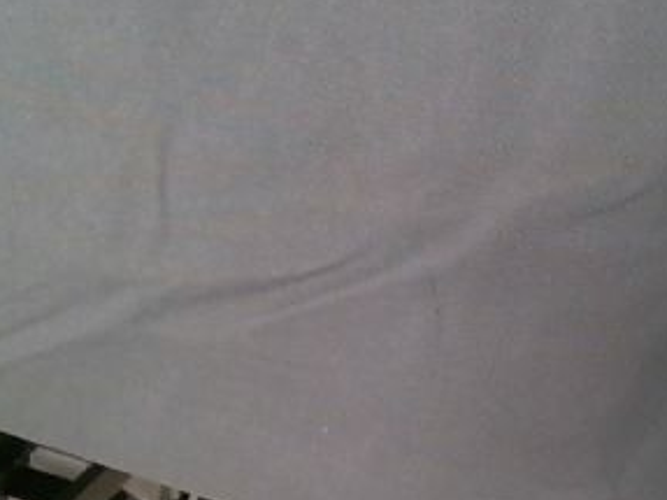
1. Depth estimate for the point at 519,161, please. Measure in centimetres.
~22.4 centimeters
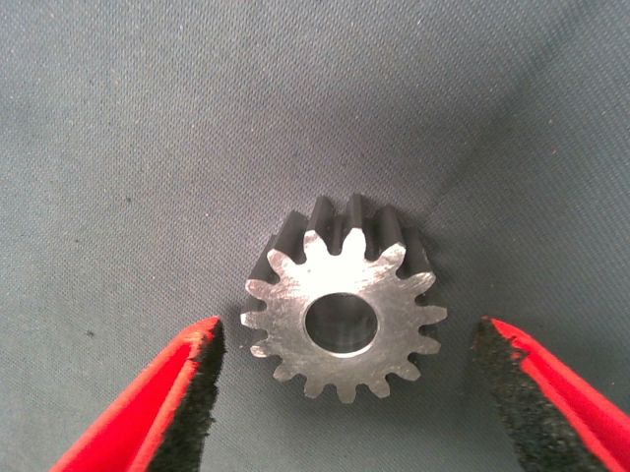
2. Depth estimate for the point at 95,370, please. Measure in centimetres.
~11.9 centimeters
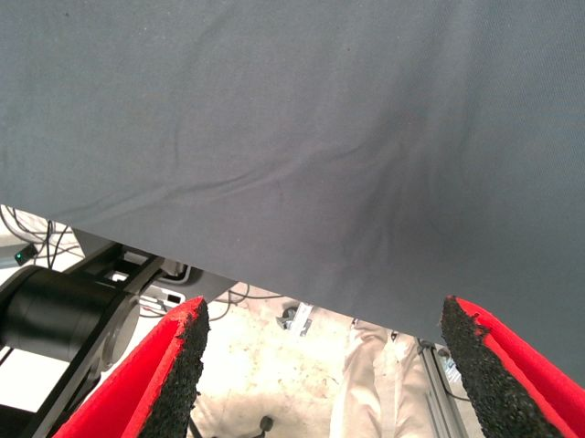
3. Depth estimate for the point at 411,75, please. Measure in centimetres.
~21.2 centimeters
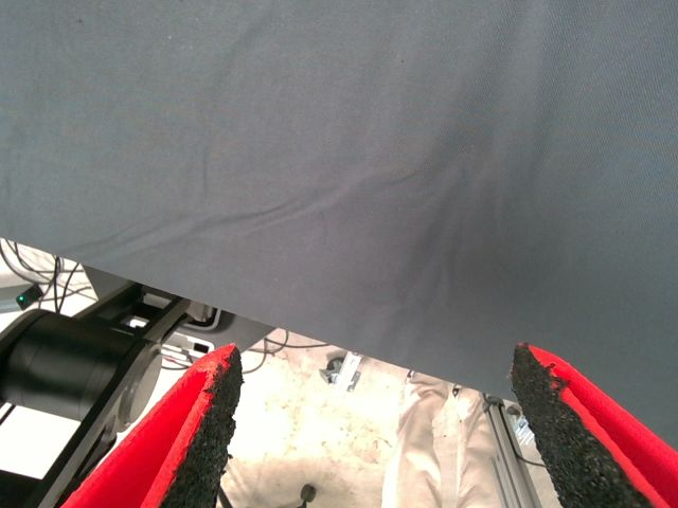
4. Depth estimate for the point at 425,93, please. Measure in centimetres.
~21.6 centimeters
